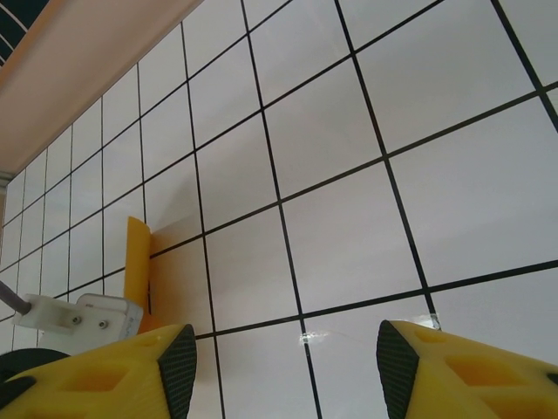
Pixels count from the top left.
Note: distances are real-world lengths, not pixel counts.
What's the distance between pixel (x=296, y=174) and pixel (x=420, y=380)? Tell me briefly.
24.8 cm
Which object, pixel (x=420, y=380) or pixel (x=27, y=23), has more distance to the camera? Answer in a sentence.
Pixel (x=27, y=23) sits farther back.
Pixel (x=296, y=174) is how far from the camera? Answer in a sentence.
The depth is 30.4 cm.
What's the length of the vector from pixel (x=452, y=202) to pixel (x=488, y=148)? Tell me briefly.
Roughly 4.0 cm.
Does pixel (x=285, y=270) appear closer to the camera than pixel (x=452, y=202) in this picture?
Nope
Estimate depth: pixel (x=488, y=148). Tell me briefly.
22.0 cm or so.
